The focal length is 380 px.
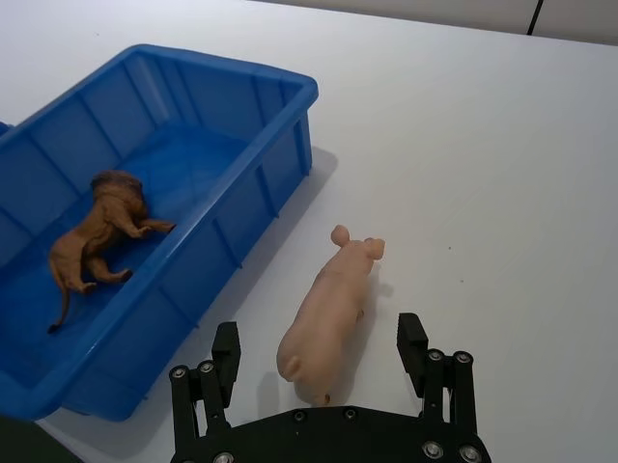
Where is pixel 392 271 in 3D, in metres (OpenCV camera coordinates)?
(0.055, 0.025, 0.244)

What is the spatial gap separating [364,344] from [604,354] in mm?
127

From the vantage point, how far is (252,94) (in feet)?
0.93

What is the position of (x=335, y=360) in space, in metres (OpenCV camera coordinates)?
(0.013, 0.059, 0.176)

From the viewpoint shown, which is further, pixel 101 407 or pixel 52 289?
pixel 52 289

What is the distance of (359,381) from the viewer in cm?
20.6

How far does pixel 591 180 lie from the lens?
270 millimetres

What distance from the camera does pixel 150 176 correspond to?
0.32 m

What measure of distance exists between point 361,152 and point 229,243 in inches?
5.61

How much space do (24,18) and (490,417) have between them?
737 millimetres

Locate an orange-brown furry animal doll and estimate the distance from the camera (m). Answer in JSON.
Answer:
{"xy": [98, 234], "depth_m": 0.248}

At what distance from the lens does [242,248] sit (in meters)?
0.25

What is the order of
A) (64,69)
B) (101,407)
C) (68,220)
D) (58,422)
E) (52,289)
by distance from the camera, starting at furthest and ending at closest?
(64,69)
(68,220)
(52,289)
(58,422)
(101,407)

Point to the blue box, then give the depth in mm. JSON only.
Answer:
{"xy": [240, 207], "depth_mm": 231}

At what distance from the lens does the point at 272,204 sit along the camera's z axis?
0.26 metres

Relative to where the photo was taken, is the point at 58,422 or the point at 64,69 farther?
the point at 64,69

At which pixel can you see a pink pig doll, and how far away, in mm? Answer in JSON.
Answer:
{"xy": [326, 311], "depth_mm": 180}

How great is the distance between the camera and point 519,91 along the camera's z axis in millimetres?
337

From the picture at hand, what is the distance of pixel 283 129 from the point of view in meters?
0.23

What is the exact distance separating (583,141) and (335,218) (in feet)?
0.67
